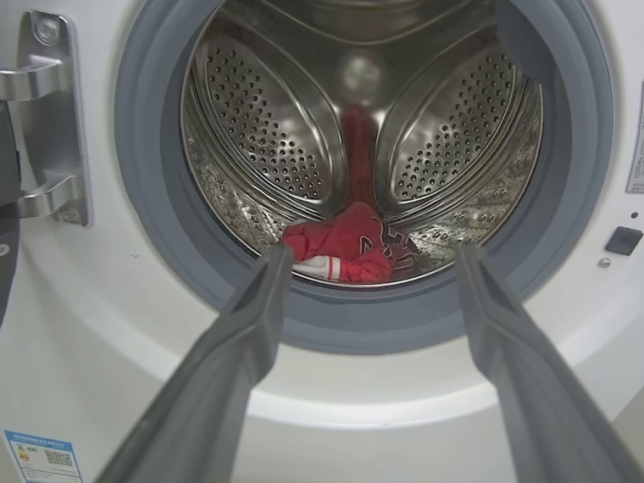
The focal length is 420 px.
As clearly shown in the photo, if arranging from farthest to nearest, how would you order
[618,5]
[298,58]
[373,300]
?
[298,58] → [373,300] → [618,5]

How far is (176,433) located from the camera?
6.8 centimetres

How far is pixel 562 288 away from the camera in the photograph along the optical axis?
0.331 m

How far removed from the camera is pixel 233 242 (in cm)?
42.6

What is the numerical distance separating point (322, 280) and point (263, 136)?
33.4 centimetres

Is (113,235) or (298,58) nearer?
(113,235)

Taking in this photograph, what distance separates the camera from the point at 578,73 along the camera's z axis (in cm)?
23.7

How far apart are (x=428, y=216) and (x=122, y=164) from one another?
0.519 metres

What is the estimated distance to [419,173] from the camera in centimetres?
70.6

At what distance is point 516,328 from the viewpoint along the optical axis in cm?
7.4

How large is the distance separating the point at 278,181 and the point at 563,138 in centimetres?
51.8

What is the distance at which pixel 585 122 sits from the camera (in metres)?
0.254

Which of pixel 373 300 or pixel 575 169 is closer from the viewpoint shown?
pixel 575 169

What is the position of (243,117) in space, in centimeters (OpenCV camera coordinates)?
(-12.3, -19.8, 68.6)

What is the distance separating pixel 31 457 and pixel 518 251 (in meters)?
0.543

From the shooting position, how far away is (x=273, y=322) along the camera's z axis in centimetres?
9.6

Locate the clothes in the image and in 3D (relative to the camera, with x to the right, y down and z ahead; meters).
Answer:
[348, 246], at (0.037, 0.007, 0.570)

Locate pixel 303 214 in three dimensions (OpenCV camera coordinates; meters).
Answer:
(-0.030, -0.046, 0.744)
